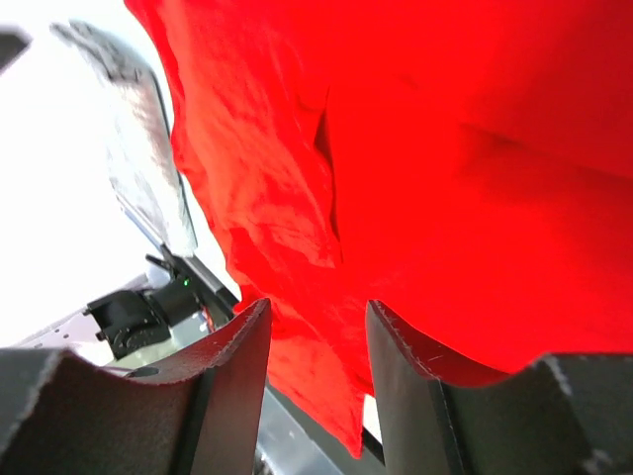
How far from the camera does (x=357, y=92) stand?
0.20 m

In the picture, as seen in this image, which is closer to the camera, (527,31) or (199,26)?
(527,31)

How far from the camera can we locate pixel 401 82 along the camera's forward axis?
0.18 m

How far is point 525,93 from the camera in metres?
0.15

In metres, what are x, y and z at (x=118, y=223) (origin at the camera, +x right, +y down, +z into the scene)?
(-0.442, -0.016, 0.815)

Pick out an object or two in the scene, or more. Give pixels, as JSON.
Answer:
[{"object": "red cloth", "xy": [445, 148]}]

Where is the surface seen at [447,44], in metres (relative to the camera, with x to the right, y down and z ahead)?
(0.057, -0.081, 0.158)

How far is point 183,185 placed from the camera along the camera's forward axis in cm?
48.3

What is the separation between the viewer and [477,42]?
15.0 cm

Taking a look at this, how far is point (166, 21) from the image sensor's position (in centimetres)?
29.4

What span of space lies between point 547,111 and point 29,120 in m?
0.73

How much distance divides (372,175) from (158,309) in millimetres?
446

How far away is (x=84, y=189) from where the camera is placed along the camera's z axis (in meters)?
0.72

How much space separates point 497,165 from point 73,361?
177 millimetres

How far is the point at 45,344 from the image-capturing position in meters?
0.47

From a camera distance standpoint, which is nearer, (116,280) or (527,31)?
(527,31)

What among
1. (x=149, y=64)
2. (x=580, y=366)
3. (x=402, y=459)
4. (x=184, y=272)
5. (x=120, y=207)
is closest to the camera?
(x=580, y=366)

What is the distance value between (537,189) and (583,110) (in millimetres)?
37
